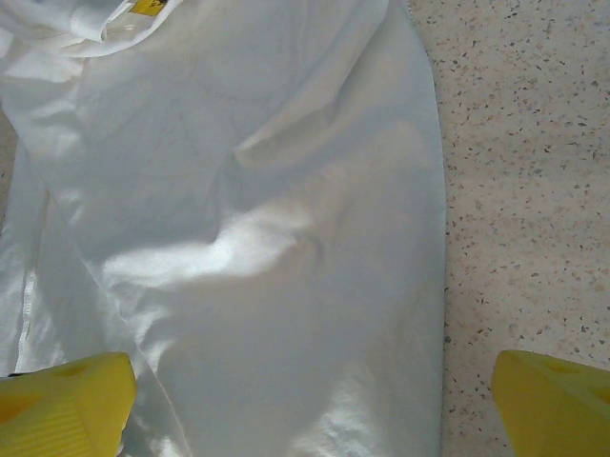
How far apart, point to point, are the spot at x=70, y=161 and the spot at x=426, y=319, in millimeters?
352 mm
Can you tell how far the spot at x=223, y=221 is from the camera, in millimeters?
282 mm
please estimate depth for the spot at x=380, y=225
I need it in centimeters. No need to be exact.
24 cm
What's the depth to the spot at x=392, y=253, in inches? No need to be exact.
9 in
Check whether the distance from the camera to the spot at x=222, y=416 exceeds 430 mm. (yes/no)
no
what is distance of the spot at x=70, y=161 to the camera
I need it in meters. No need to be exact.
0.36 m
